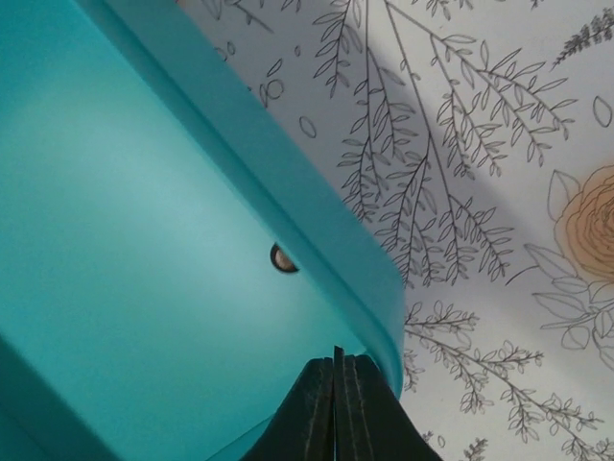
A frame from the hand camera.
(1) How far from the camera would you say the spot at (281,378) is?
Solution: 156 millimeters or so.
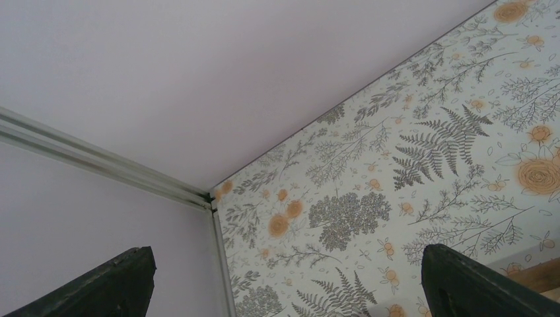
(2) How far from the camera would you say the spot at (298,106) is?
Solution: 527 millimeters or so.
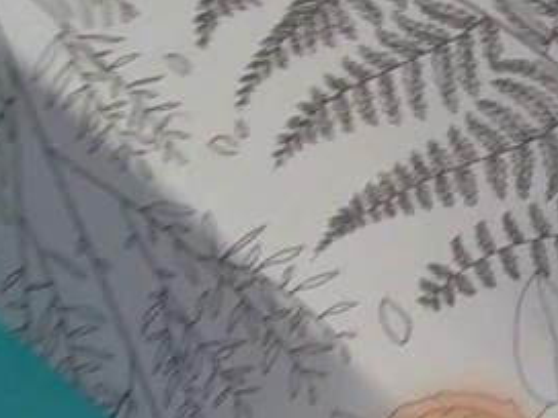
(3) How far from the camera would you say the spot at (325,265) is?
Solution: 166 millimeters or so.
